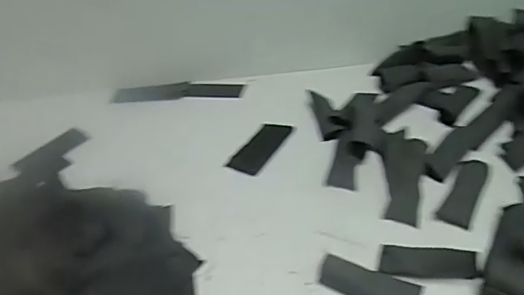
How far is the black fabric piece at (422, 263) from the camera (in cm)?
53.0
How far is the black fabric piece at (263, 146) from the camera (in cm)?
73.9
